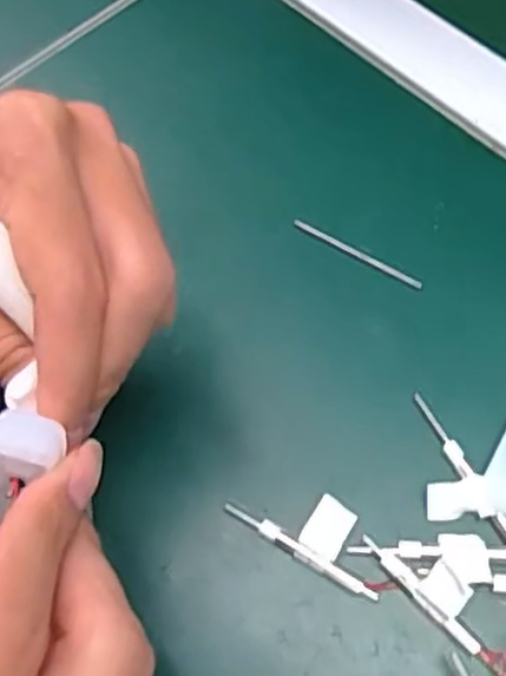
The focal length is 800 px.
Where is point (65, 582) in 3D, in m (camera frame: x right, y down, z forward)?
(-0.041, 0.052, 0.180)

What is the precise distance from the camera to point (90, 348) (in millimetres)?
201

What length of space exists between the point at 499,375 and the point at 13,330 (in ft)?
0.58

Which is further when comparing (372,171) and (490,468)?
(372,171)

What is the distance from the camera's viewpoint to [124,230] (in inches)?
8.13

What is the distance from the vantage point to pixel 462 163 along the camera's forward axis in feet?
1.13

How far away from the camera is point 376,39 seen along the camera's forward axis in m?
0.39

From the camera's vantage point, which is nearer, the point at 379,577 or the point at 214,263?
the point at 379,577

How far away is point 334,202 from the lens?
340 millimetres

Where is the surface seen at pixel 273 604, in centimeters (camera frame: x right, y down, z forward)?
(0.7, 8.8, 27.9)

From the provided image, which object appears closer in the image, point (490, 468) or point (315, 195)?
point (490, 468)

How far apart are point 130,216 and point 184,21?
0.24 metres

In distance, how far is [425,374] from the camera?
303 mm

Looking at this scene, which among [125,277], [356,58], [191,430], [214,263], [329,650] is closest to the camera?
[125,277]

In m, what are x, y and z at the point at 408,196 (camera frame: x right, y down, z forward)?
(0.066, -0.060, 0.336)

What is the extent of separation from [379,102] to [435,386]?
0.14 meters

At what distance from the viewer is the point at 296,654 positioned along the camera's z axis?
0.901 ft

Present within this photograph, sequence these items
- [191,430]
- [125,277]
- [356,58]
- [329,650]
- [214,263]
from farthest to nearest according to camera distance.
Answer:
[356,58]
[214,263]
[191,430]
[329,650]
[125,277]

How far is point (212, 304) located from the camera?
12.90 inches

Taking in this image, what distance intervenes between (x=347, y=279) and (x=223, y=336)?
0.06m

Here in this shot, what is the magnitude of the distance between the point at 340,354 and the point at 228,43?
7.20 inches

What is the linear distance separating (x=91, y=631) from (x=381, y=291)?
188mm

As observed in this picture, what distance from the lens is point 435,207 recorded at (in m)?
0.33
